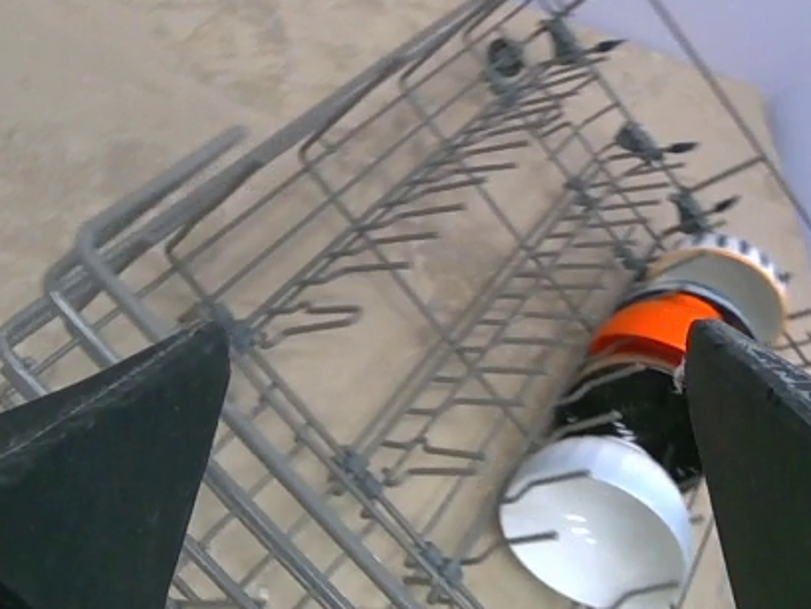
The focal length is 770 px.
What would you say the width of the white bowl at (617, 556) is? 12.0 centimetres
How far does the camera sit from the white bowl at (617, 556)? 47.3 centimetres
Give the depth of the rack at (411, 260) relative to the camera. 55.7 centimetres
